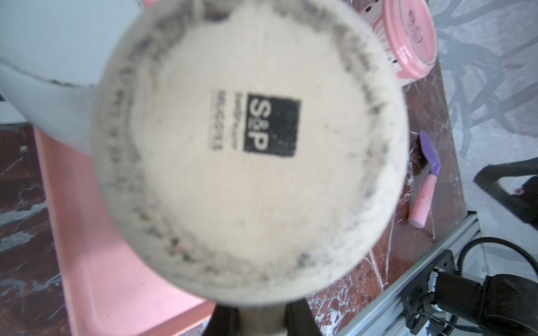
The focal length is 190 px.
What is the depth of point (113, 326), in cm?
14.3
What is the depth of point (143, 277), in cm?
15.5
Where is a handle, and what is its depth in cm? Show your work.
Location: (419, 212)
Endpoints: (414, 226), (432, 174)
Size in pixels = sqrt((432 - 414)**2 + (226 - 174)**2) = 55 px
True size ~ 10.7 cm
Distance from the camera = focal length * true size / size in pixels = 190 * 10.7 / 55 = 37.0 cm
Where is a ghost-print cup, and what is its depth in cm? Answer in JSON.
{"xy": [400, 21], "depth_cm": 16.2}
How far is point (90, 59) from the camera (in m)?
0.070
